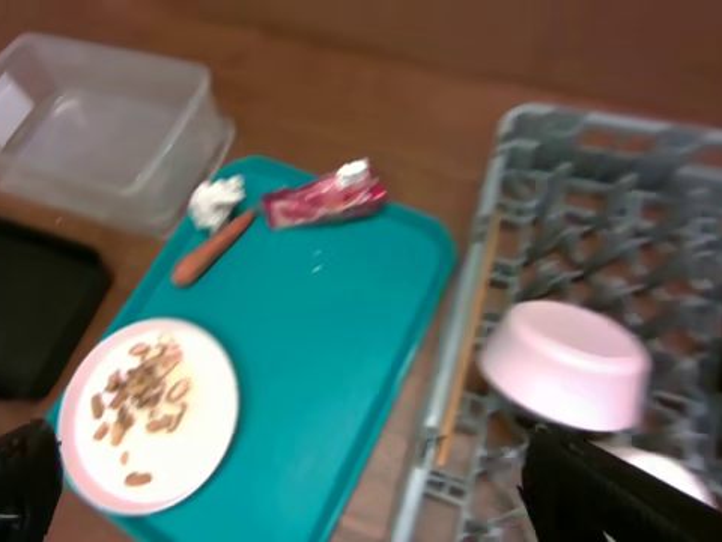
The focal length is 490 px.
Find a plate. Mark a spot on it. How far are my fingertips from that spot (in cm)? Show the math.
Where the fingertips would meet: at (289, 448), depth: about 9.5 cm
Plate: at (179, 456), depth: about 46.3 cm
Forward = object depth - fingertip depth = 46.3 - 9.5 = 36.8 cm
Right of the fingertips: about -10.5 cm
Down from the fingertips: about 14.4 cm
Straight-line distance = sqrt(forward^2 + right^2 + down^2) = sqrt(36.8^2 + (-10.5)^2 + 14.4^2) = 40.9 cm
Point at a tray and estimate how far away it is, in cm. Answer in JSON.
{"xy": [316, 298], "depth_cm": 51.9}
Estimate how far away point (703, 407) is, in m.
0.40
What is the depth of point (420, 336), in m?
0.47
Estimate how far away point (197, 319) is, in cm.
53.2
